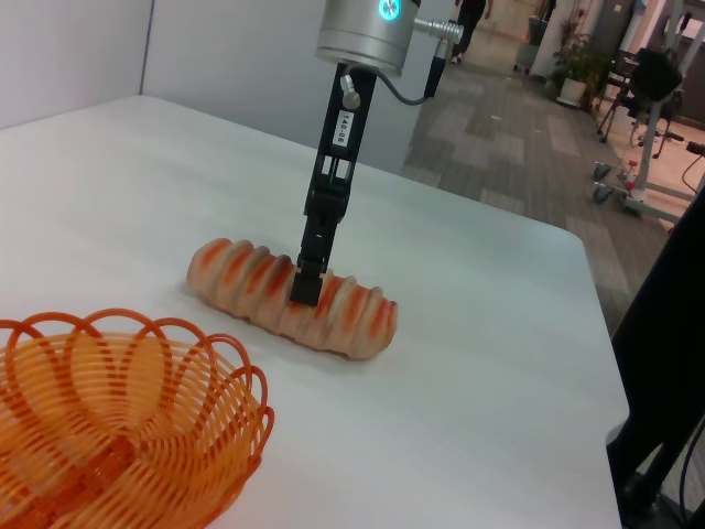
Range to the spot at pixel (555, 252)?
That's 68.9 cm.
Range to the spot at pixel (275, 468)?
That's 31.8 cm.
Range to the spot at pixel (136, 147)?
That's 66.1 cm.
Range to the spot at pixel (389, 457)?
That's 34.3 cm.
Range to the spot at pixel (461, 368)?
That's 43.9 cm.
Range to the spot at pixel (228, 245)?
That's 43.3 cm.
